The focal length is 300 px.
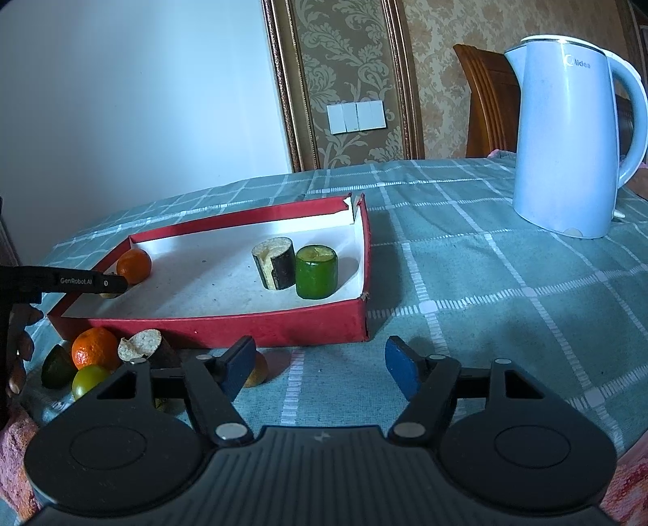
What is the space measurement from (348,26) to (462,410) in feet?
3.166

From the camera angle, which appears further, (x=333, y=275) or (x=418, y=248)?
(x=418, y=248)

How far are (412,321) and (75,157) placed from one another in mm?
1168

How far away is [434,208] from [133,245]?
41.8cm

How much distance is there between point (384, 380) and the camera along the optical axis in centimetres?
16.4

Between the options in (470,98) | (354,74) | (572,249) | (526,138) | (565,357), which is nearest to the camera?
(565,357)

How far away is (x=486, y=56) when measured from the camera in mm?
772

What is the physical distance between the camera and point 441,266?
25.2 cm

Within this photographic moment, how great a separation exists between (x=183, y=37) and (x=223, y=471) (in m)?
1.073

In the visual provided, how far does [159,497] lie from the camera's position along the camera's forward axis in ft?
0.112

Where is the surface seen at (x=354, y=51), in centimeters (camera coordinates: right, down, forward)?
(10.0, -64.5, 72.3)

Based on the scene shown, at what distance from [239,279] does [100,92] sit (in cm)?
98.2

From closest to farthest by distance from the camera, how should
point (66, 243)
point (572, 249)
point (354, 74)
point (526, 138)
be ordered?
point (572, 249)
point (526, 138)
point (66, 243)
point (354, 74)

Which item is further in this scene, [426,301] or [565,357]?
[426,301]

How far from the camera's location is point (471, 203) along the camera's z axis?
36.6cm

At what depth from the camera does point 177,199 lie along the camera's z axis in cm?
66.1

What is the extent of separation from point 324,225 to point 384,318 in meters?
0.164

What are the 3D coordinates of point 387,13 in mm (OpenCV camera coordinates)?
(205, -795, 669)

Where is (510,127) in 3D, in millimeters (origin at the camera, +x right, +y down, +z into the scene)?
(670, -504, 831)

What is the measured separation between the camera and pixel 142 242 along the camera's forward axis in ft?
1.228

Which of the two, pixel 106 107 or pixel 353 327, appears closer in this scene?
pixel 353 327

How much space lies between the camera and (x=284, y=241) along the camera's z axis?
0.258 metres

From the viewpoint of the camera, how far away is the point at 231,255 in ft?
1.066
